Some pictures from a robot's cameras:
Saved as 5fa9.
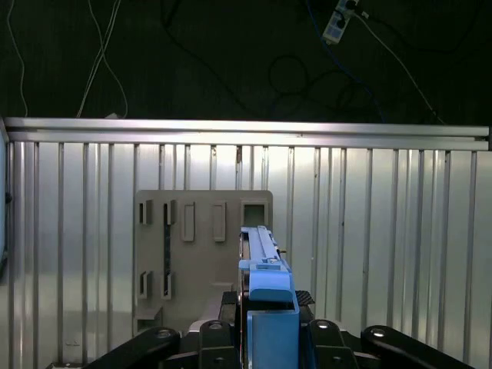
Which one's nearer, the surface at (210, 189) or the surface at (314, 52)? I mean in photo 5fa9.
The surface at (210, 189)
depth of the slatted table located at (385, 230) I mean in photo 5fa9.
46.2 cm
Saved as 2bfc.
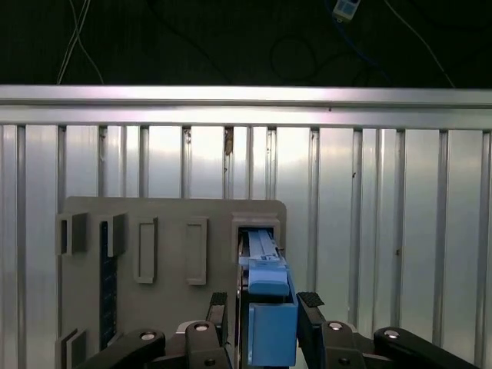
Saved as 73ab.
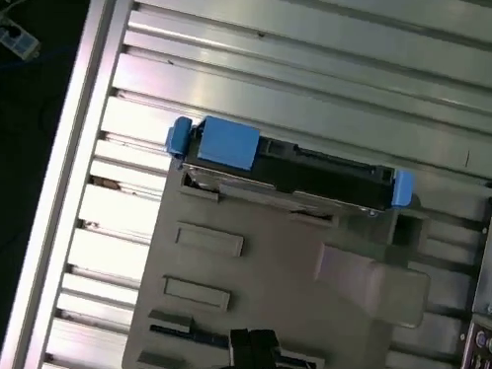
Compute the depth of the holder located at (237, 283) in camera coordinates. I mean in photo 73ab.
32.6 cm
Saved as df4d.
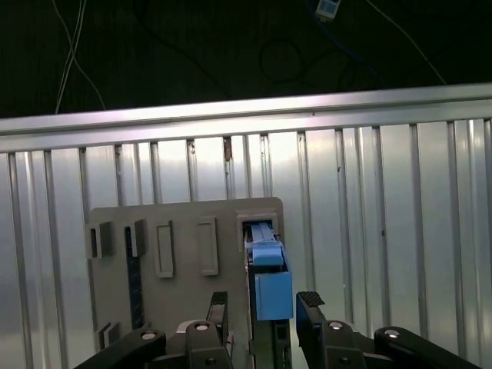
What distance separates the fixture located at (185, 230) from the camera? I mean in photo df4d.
32.1 cm
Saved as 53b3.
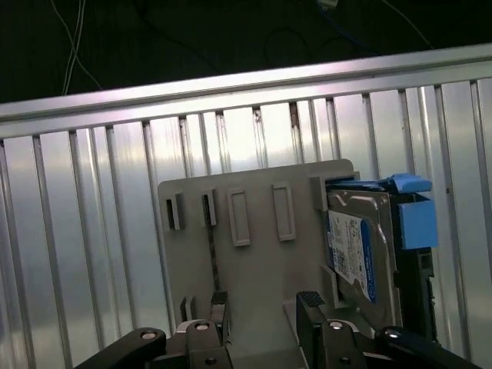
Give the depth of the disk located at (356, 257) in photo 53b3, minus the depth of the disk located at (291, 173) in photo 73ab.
4.1 cm
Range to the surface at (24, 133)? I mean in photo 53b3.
32.4 cm
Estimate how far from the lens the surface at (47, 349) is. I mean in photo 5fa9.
47.9 cm
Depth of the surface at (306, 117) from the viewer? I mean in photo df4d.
32.6 cm
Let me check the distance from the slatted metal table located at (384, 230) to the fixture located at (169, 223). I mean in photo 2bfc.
19.9 cm
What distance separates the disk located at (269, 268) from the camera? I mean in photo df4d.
17.3 cm
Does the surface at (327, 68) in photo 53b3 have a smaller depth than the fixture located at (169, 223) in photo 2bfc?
No
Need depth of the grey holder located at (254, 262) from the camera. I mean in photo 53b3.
31.9 cm
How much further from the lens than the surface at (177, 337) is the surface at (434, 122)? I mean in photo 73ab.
6.0 cm
